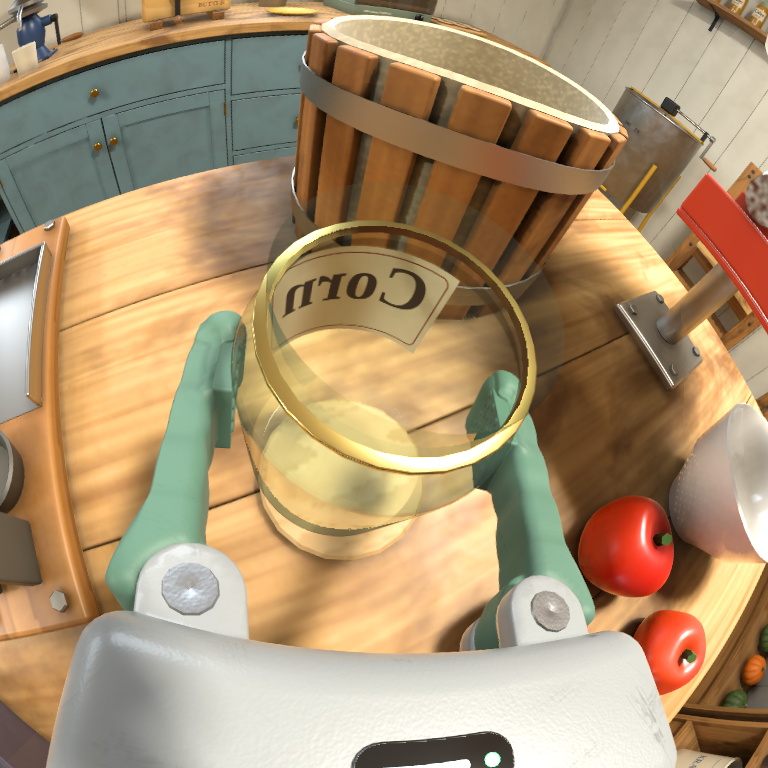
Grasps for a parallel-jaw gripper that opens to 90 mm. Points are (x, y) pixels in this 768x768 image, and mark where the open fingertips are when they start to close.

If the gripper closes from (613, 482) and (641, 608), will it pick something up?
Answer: Yes

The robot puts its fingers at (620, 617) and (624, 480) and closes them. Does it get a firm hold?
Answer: Yes

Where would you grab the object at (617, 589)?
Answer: [[614, 481], [627, 614]]

